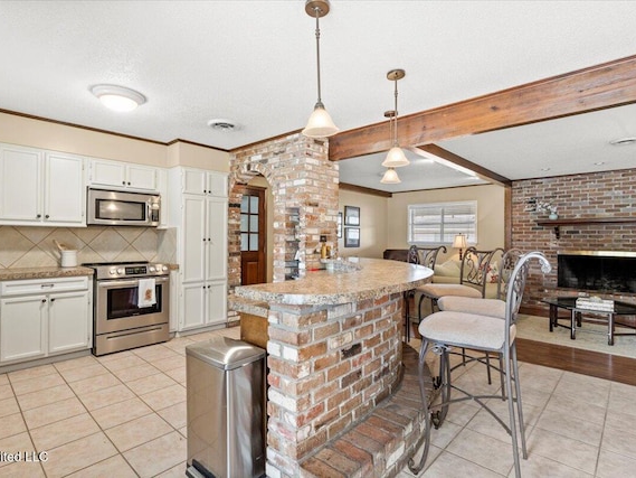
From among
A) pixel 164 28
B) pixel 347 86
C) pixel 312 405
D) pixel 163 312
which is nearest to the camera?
pixel 312 405

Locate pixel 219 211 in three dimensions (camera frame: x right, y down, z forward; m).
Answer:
(-1.34, -0.38, 4.67)

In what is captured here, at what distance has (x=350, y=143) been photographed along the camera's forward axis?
153 inches

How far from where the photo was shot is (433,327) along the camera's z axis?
6.16 feet

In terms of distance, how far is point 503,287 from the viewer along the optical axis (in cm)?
577

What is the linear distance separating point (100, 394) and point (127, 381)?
28 cm

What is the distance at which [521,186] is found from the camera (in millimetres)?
6850

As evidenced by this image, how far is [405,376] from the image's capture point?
97.5 inches

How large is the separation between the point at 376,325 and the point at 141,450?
1617mm

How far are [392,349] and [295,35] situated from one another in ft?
6.83

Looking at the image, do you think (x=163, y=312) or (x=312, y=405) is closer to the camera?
(x=312, y=405)

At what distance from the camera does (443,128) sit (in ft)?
10.6

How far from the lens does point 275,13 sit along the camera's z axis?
1.87 m

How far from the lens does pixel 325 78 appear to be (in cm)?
262

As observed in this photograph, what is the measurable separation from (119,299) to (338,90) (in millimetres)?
3160

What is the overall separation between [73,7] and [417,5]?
1.83 meters

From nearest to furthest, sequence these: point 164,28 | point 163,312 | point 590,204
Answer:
point 164,28, point 163,312, point 590,204

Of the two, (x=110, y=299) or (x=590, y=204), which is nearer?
(x=110, y=299)

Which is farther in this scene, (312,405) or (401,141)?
(401,141)

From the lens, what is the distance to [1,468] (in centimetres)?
190

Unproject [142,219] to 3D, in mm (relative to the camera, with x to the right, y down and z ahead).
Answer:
(-2146, -232, 4157)

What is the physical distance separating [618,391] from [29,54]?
5161mm

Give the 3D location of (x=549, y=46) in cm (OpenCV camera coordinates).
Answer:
(144, -120, 220)
